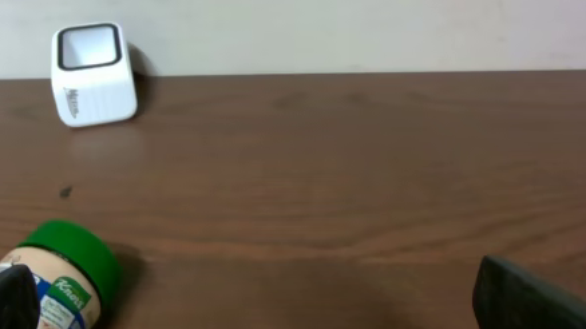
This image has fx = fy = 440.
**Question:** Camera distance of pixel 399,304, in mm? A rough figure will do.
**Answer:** 291

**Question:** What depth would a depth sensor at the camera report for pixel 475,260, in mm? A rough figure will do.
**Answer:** 324

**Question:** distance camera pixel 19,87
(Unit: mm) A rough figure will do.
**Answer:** 562

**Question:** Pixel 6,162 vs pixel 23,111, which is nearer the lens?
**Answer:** pixel 6,162

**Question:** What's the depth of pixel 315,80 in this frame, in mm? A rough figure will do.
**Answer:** 577

